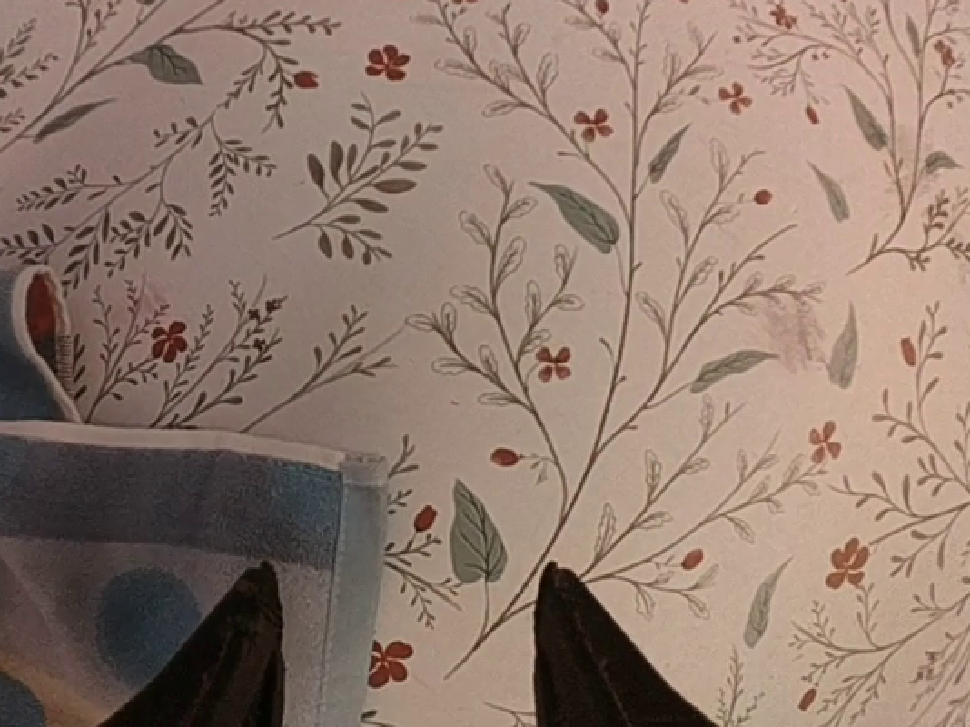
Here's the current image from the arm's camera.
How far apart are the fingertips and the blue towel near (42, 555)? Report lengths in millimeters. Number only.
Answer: 136
